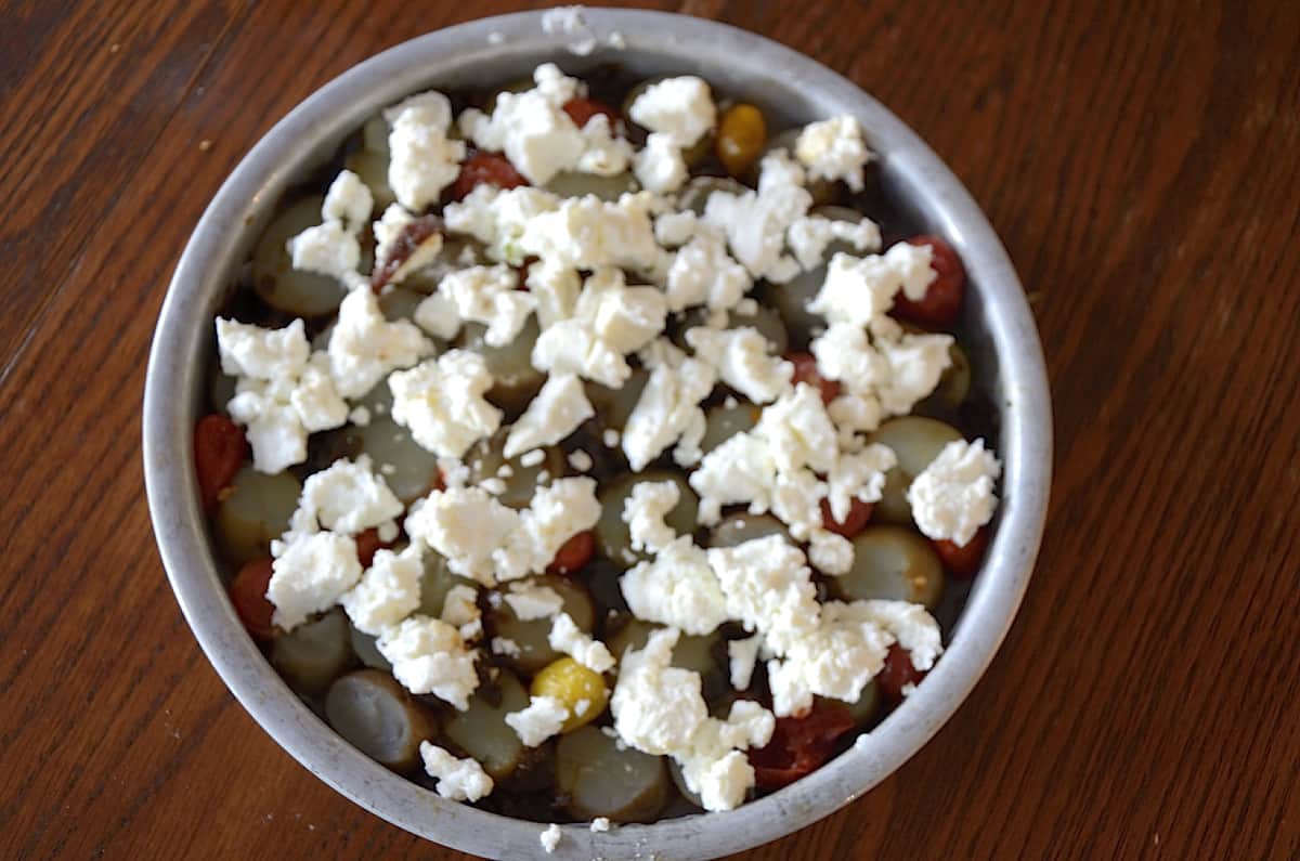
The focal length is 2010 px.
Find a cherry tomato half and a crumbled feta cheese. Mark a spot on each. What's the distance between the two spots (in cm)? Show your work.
Cherry tomato half: pixel (801, 744), depth ~ 48.9 cm
Crumbled feta cheese: pixel (668, 407), depth ~ 50.3 cm
Gap across the image ~ 8.8 cm
Depth gap = 50.3 - 48.9 = 1.4 cm
Distance = sqrt(gap across the image**2 + depth gap**2) = sqrt(8.8**2 + 1.4**2) = 8.9 cm
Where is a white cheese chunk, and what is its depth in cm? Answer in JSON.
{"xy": [446, 402], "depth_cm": 49.7}
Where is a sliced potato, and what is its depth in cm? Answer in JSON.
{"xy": [282, 270], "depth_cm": 51.1}
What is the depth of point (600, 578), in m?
0.507
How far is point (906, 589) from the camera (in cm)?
49.8
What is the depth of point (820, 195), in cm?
52.5
